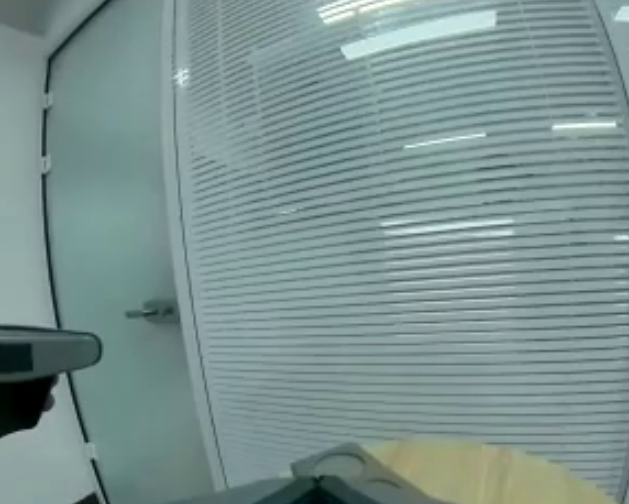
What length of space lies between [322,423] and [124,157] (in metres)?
1.092

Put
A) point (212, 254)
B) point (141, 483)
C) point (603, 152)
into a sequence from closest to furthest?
point (603, 152) → point (212, 254) → point (141, 483)

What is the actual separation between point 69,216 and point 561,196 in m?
1.687

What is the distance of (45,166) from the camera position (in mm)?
1389

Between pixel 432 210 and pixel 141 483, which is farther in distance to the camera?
pixel 141 483

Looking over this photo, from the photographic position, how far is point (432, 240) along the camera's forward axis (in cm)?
67.3

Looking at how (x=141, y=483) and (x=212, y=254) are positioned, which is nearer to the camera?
(x=212, y=254)

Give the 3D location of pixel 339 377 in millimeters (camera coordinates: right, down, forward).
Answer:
(61, 297, 749)

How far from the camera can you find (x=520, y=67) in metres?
0.598

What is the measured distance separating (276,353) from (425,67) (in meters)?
0.761

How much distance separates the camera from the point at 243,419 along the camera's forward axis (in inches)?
34.26

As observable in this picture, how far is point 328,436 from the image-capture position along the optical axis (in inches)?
29.81

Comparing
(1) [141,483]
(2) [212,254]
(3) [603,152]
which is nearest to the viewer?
(3) [603,152]

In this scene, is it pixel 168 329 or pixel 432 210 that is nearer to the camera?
pixel 432 210

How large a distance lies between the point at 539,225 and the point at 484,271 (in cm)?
14.2

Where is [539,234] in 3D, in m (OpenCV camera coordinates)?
(0.438, -0.048, 0.584)

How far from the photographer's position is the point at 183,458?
3.264ft

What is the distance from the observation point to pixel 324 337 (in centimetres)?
77.0

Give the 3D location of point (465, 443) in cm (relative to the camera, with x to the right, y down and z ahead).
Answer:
(31.6, 38.5, 57.5)

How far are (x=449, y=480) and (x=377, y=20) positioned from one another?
0.979 m

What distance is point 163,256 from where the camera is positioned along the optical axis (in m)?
0.998

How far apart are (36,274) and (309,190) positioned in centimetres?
142.4

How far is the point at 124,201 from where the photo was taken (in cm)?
109.1
